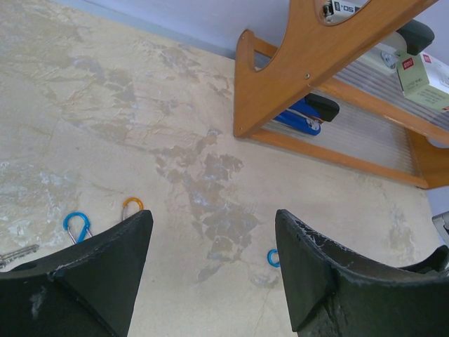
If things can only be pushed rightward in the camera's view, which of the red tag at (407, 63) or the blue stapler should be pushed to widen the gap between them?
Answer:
the red tag
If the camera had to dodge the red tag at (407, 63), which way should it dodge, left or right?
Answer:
left
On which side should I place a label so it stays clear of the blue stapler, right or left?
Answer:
left
